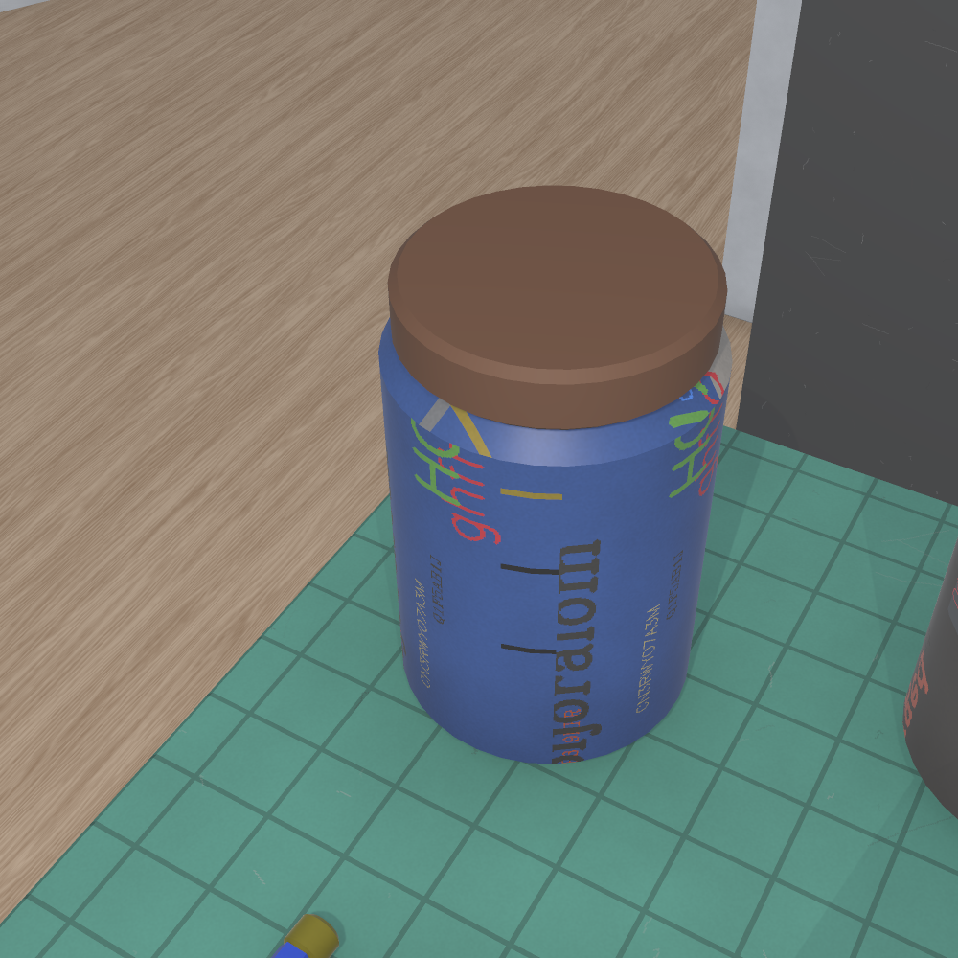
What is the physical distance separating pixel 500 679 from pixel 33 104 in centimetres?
234.8

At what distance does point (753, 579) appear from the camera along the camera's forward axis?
384 mm

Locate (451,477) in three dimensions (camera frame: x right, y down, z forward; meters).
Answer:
(-0.006, 0.000, 0.277)

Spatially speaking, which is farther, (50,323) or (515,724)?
(50,323)

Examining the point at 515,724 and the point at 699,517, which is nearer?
the point at 699,517

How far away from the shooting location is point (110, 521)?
1640 mm

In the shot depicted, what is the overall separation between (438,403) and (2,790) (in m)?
1.231

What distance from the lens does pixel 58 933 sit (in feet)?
1.010

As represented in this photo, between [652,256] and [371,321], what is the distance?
166.6 centimetres

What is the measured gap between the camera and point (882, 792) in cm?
33.2

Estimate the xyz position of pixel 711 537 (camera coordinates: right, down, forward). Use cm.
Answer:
(6.8, 1.7, 39.6)

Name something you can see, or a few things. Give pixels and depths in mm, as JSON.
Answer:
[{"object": "jar", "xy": [552, 464], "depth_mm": 265}]

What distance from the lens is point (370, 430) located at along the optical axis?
175.6cm

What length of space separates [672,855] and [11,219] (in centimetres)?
203.3

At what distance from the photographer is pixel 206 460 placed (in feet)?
5.636

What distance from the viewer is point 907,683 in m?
0.357

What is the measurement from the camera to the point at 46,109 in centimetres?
239.3
